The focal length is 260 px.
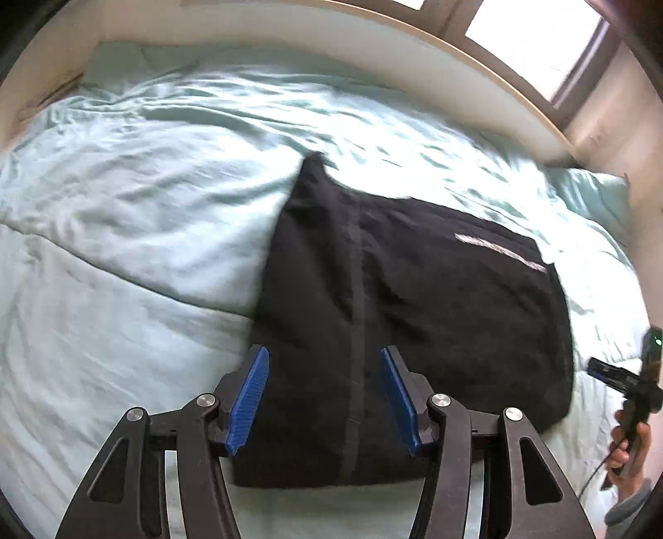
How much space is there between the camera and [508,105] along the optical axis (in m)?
0.45

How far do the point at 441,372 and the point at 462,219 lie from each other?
0.607 feet

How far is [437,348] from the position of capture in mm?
200

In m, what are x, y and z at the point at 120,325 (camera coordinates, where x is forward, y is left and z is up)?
(0.182, 0.195, -0.041)

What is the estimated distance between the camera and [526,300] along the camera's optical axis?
0.769 ft

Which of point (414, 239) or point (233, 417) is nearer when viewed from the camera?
point (233, 417)

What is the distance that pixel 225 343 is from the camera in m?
0.21

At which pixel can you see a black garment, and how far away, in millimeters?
(414, 314), 216 millimeters

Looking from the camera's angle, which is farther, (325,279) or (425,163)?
(425,163)

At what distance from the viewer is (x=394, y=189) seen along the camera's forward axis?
36.6 centimetres

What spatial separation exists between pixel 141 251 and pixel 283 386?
20.0 cm

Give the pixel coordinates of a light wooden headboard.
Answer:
[373,45]

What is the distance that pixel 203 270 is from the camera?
231 millimetres

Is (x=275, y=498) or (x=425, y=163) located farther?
(x=425, y=163)

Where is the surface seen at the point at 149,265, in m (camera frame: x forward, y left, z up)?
(0.215, 0.181, 0.017)

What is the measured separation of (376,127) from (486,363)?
17.91 inches

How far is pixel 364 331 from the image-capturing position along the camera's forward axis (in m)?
0.21

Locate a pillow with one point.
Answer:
(592, 194)

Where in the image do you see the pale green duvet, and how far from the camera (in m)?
[145, 248], 0.220 m

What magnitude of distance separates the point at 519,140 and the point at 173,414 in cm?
95.0

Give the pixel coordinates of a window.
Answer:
(538, 37)

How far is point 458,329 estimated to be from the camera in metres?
0.21
